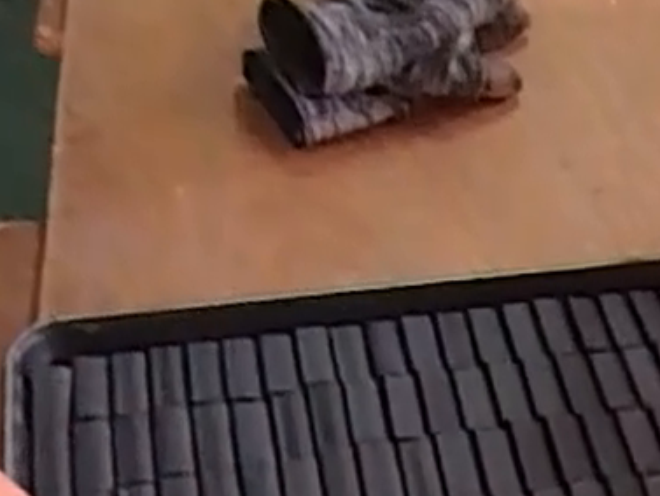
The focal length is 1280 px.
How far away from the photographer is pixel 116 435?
1.635 feet

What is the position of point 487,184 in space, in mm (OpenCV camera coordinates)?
(78, -31, 628)

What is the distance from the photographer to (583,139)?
0.662 meters

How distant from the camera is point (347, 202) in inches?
23.88

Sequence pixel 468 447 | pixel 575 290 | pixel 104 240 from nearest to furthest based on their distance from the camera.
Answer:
1. pixel 468 447
2. pixel 575 290
3. pixel 104 240

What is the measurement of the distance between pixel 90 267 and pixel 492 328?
19.3 cm

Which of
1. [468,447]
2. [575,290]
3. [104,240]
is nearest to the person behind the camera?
[468,447]

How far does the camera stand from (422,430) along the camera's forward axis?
0.501 metres

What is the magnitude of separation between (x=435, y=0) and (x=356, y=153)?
10.2cm

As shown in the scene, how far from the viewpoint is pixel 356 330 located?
0.539m

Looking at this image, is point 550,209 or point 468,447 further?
point 550,209

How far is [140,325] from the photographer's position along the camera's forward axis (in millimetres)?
531

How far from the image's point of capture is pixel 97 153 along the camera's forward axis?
2.128 feet

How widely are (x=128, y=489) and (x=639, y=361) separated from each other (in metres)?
0.215

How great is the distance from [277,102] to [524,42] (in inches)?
5.94

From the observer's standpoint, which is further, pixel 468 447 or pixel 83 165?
pixel 83 165

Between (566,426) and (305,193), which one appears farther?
(305,193)

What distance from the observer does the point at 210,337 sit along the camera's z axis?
53.5 cm

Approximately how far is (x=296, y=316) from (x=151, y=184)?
12.8cm

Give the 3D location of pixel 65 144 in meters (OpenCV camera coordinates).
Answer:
(-0.132, -0.052, 0.650)

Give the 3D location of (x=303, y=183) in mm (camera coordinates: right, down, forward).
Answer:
(-12, -31, 615)

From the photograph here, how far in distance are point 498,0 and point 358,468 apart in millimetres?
309

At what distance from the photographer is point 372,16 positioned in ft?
2.136
